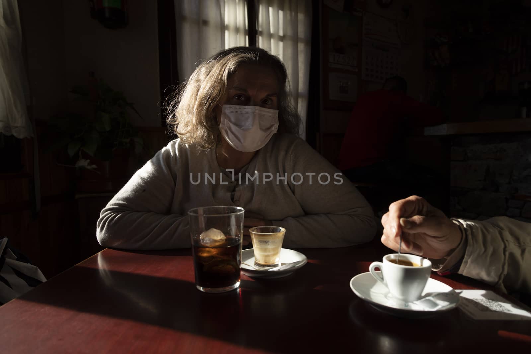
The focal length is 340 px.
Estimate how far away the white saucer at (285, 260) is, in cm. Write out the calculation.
Edge pixels: (241, 263), (306, 263)
Actual span ≈ 14.7 cm
Apparent span = 306 - 241 = 65 px
Depth = focal length · actual span / apparent span = 340 · 14.7 / 65 = 76.9 cm
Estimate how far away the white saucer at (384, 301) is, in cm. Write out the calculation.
Edge pixels: (350, 288), (459, 299)
Actual span ≈ 18.9 cm
Apparent span = √((459 - 350)² + (299 - 288)²) = 110 px
Depth = focal length · actual span / apparent span = 340 · 18.9 / 110 = 58.4 cm
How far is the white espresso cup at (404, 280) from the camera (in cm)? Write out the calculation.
Edge pixels: (369, 271), (431, 271)
Actual span ≈ 10.6 cm
Apparent span = 431 - 369 = 62 px
Depth = focal length · actual span / apparent span = 340 · 10.6 / 62 = 58.1 cm
